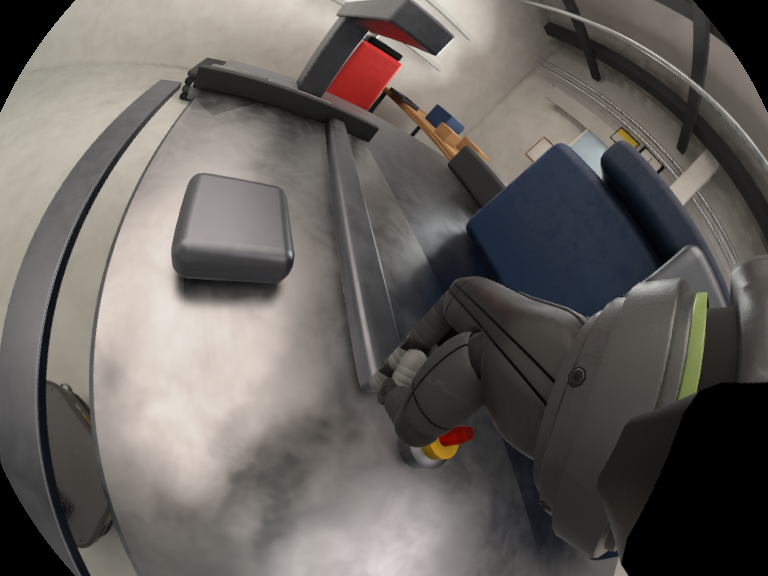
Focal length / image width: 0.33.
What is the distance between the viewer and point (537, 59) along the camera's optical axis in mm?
2939

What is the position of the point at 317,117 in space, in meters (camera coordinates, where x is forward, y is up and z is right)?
(0.573, 0.467, -0.182)

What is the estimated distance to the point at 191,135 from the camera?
0.286 meters

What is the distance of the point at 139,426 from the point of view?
109 mm

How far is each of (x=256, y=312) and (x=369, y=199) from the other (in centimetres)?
34.8

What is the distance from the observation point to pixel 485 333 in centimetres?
7.1

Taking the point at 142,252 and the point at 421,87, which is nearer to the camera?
the point at 142,252

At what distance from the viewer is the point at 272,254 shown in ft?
0.738

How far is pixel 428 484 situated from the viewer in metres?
0.231

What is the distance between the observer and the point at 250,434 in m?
0.168

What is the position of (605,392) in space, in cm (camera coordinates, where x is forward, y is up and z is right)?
(2.5, -1.6, 3.3)

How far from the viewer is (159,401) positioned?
13.2 cm

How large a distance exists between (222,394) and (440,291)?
1.280 ft

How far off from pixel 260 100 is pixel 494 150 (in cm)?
492.7

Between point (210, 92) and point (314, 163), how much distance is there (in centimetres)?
36.1

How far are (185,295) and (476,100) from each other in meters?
5.553

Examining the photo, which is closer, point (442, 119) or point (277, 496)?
point (277, 496)

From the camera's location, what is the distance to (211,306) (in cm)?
20.5

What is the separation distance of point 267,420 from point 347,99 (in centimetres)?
294.5

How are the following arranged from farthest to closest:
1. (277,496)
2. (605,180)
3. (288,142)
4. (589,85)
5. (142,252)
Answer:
(589,85)
(605,180)
(288,142)
(142,252)
(277,496)

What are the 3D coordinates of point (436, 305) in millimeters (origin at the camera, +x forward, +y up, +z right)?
(122, -9, 26)

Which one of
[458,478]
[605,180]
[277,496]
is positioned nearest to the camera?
[277,496]
